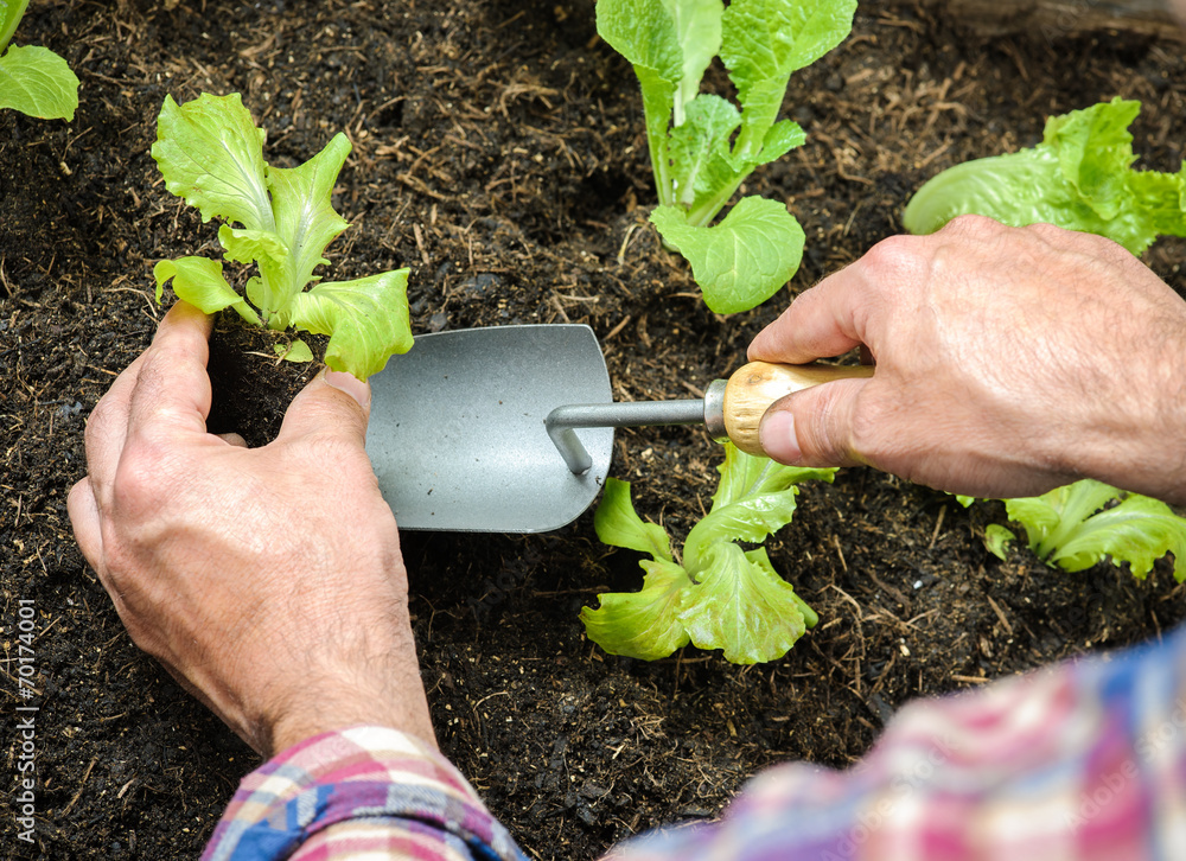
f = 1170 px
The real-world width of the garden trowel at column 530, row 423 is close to 0.070 m.
